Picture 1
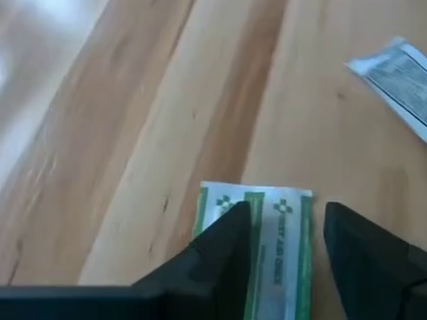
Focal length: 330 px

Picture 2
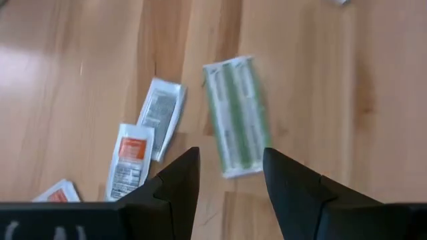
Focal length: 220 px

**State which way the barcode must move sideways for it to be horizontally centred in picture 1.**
Left

